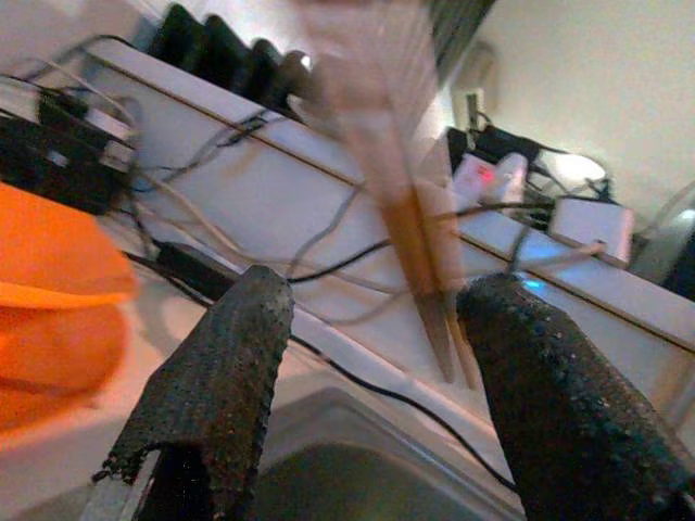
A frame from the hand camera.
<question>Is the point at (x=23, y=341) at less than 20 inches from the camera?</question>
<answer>yes</answer>
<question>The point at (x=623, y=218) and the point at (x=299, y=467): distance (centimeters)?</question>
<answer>36.2 centimeters</answer>
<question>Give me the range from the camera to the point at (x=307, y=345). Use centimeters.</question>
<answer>48.9 centimeters</answer>
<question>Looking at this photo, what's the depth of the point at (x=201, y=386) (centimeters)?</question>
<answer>6.4 centimeters</answer>
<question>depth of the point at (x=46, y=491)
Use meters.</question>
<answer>0.172 meters</answer>
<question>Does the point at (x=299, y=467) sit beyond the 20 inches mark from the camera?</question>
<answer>no</answer>
